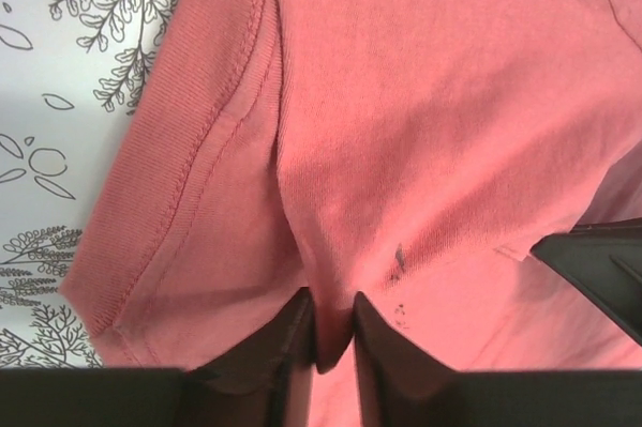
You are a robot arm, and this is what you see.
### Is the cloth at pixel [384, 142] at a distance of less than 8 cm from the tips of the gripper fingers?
Yep.

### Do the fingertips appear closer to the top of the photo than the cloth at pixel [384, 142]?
Nope.

